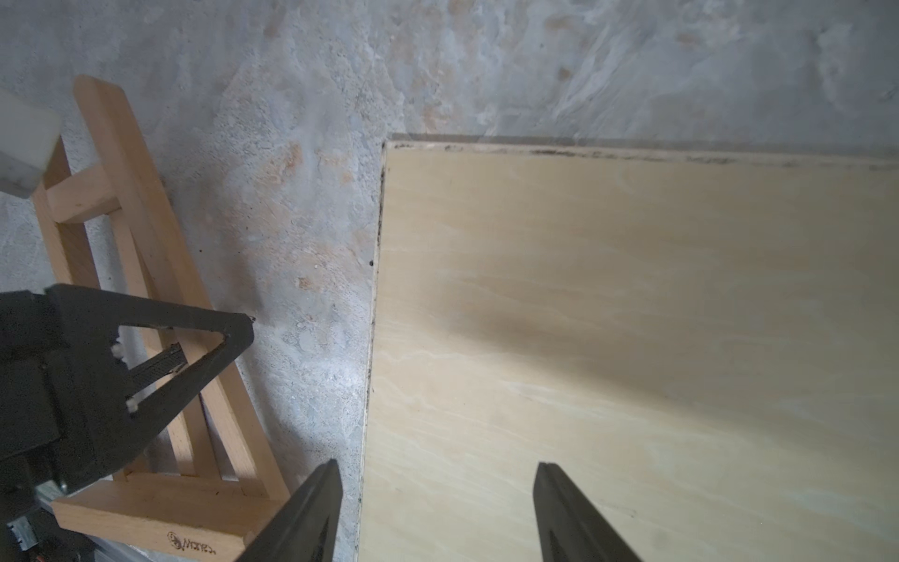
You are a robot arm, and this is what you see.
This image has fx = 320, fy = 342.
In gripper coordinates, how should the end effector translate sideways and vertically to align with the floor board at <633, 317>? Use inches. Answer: right: 3 in, up: 1 in
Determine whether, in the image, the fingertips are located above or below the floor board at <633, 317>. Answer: below
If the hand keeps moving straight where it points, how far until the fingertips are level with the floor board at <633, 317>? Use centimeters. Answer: 5 cm
